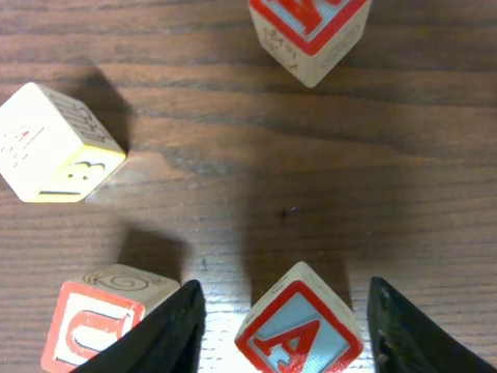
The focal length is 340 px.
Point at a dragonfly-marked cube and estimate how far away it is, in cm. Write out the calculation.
Position in the image: (53, 151)
Opposite edges: (6, 181), (90, 111)
Size in the image = √((90 − 6)² + (181 − 111)²) = 109 px
Real size ≈ 3.9 cm
Distance from the camera = focal length × real size ÷ size in the image = 340 × 3.9 ÷ 109 = 12.2 cm
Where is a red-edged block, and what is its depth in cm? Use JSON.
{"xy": [299, 335], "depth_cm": 10.0}
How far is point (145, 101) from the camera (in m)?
0.14
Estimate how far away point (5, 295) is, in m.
0.14
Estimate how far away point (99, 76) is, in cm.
14.4
